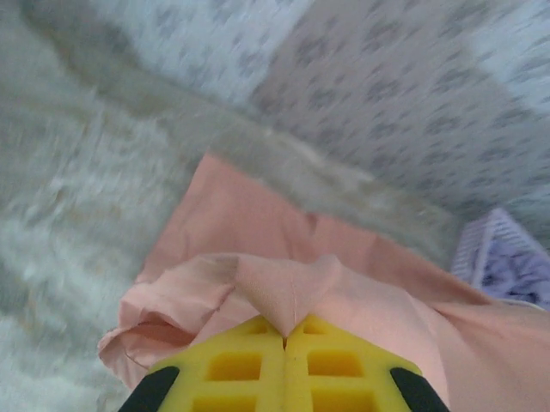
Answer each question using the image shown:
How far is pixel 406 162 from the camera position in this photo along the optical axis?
601 mm

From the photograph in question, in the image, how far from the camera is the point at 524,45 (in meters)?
0.369

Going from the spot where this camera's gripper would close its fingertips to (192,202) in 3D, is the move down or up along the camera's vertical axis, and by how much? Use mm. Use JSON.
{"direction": "up", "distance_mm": 41}

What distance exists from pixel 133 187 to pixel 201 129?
0.137 metres

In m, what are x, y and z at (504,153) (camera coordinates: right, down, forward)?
(0.360, -0.085, 0.532)

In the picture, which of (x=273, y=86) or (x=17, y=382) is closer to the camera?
(x=17, y=382)

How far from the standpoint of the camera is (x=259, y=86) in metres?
0.499

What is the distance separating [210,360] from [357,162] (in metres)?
0.592

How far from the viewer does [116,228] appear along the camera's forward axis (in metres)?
0.417

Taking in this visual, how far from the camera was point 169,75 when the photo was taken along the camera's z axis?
1.679 ft

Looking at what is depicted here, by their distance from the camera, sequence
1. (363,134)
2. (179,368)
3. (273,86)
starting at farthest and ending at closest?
(363,134) > (273,86) > (179,368)

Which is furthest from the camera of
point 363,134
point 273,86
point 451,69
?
point 363,134

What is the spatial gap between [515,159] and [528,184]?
0.091 m

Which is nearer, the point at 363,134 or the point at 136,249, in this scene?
the point at 136,249

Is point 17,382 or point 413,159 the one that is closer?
point 17,382

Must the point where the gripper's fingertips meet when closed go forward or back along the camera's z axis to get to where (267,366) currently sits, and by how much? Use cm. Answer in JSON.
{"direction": "back", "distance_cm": 2.9}

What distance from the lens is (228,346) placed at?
0.236 feet

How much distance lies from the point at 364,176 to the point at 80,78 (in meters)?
0.479

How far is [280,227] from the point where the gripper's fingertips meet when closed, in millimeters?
421

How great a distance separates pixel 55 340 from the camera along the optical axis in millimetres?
357

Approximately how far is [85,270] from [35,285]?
1.93 inches

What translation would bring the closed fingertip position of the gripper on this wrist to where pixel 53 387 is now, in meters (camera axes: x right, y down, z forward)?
(-0.235, 0.153, 0.252)

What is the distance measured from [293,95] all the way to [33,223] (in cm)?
37.4

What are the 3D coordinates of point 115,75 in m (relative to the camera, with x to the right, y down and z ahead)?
(-0.234, -0.187, 0.478)

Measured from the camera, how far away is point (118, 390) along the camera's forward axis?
36.7cm

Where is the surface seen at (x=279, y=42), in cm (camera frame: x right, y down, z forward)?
(0.1, -20.8, 42.5)

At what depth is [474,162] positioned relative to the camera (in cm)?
56.7
